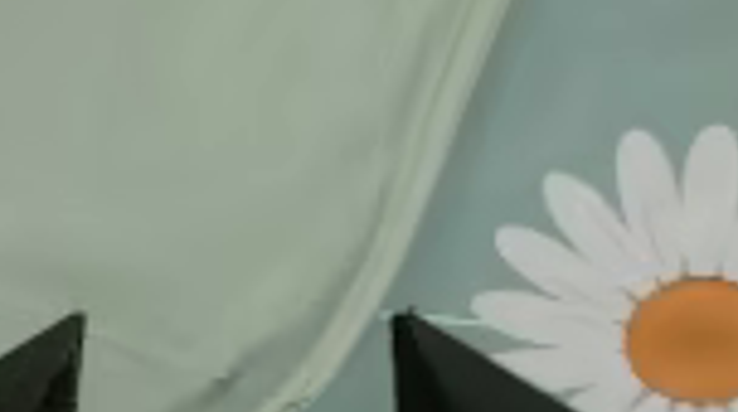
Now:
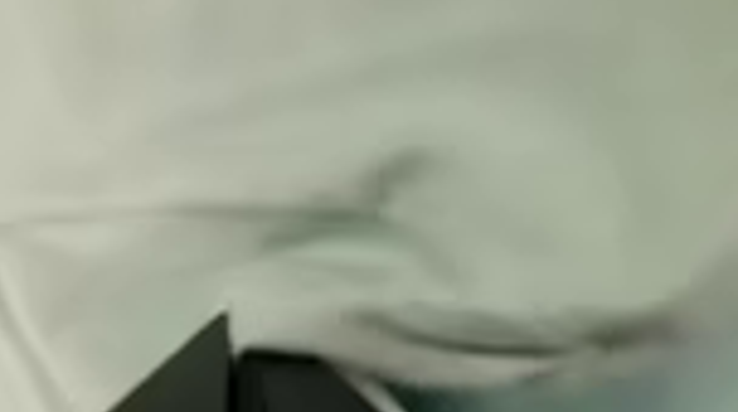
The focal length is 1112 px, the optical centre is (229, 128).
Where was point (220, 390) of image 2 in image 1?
on the gripper
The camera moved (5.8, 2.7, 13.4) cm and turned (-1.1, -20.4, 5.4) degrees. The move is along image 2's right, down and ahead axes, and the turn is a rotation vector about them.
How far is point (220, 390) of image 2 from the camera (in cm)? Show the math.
Same point in image 1: it moves with the camera, so can't triangulate
Estimated depth ~ 16.0 cm
